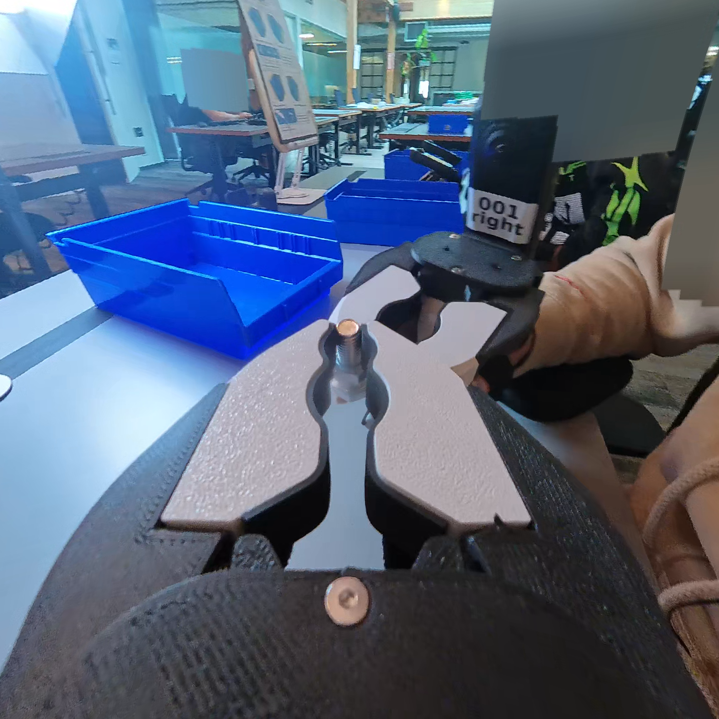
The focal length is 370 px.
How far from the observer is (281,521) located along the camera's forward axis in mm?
68

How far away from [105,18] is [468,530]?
6.613 meters

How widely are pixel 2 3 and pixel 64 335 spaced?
0.451 metres

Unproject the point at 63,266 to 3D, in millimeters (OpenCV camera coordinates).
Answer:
(-2008, -633, 2416)

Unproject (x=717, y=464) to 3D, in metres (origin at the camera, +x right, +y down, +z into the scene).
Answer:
(0.199, 0.058, 0.211)

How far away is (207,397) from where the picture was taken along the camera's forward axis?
0.294ft

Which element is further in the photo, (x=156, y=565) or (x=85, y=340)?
(x=85, y=340)

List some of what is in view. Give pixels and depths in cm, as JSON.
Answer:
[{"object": "blue bin", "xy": [196, 282], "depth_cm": 34.3}, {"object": "silver bolt", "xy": [347, 351], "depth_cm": 13.3}]

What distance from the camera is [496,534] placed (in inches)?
2.52

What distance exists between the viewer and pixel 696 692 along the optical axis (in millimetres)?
47

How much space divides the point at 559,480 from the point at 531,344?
244 mm

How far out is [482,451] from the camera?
0.078 metres

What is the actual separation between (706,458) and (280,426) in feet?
0.877

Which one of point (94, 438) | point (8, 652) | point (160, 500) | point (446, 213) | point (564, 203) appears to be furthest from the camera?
point (564, 203)

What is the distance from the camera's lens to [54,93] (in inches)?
146.67

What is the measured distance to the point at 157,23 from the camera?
4.549 m

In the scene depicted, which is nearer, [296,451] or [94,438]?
[296,451]

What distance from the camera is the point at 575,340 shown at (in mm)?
321
